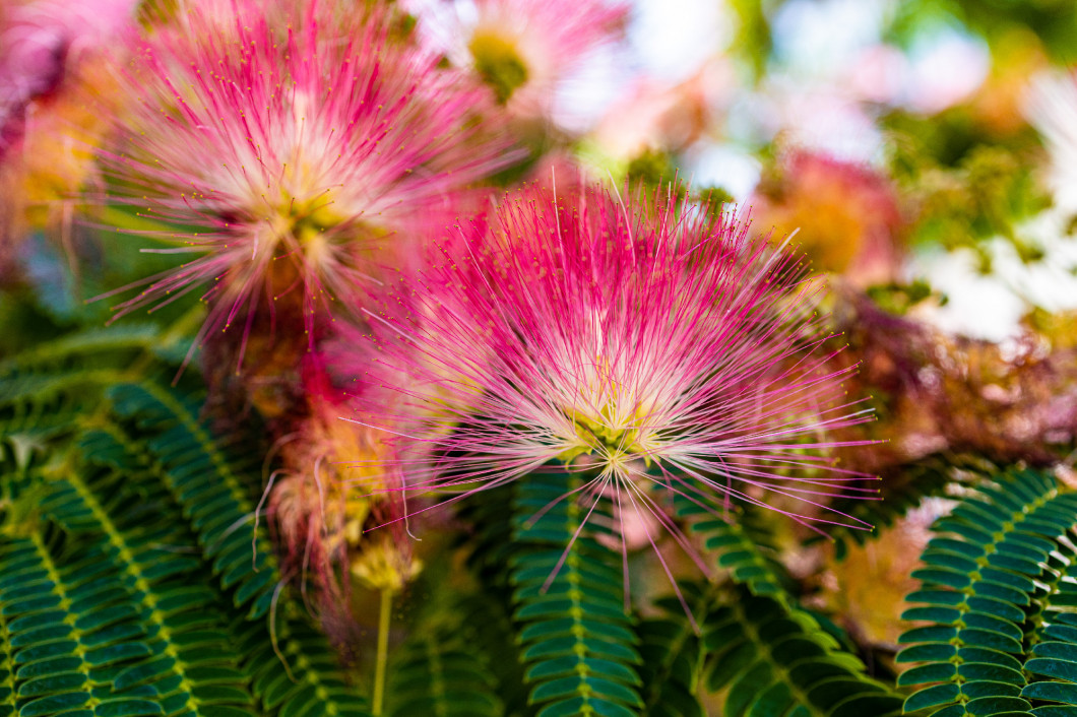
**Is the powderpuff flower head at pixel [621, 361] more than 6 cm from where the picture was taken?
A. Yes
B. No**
A. Yes

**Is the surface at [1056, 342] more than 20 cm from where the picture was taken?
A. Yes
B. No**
B. No

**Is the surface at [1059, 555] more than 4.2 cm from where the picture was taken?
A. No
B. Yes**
B. Yes

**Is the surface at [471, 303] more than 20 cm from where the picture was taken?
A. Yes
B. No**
B. No

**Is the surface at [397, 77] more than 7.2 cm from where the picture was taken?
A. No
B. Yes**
B. Yes

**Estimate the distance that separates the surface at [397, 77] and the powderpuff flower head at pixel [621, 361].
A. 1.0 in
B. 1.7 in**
B. 1.7 in

